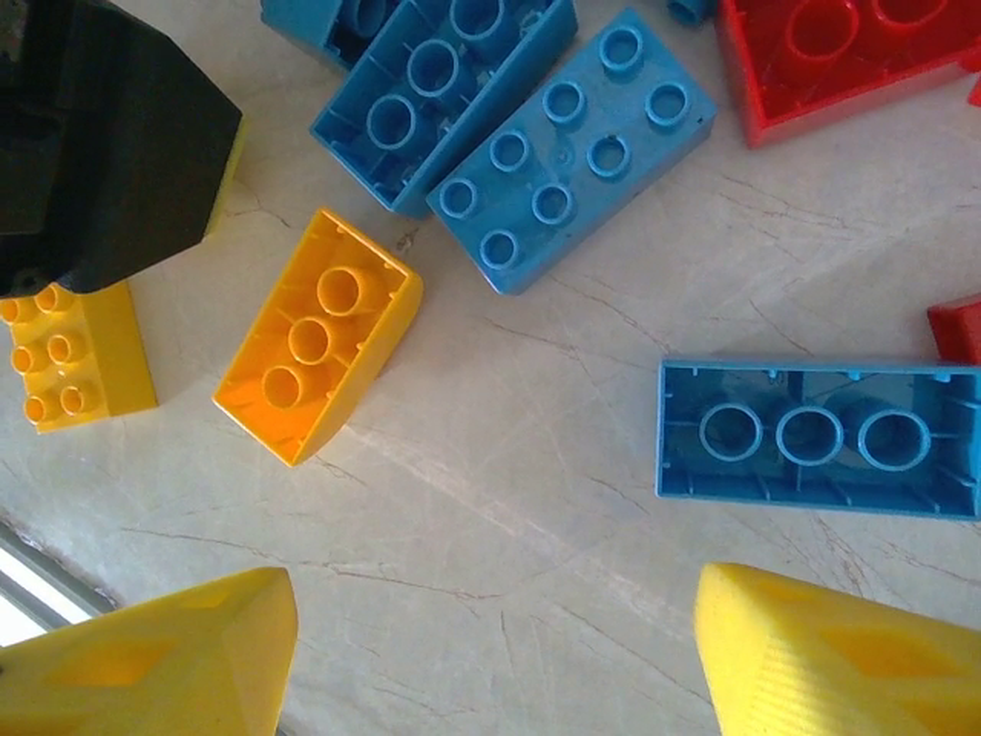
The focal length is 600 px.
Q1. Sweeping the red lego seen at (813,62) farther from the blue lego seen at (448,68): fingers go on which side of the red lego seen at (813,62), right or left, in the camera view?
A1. left

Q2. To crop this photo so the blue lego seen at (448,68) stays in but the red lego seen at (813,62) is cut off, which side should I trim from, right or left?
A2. right

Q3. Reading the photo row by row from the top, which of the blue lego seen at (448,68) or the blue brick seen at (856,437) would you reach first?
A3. the blue lego

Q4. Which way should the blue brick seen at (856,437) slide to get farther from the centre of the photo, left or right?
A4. right

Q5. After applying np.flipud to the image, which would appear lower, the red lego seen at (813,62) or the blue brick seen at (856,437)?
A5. the red lego

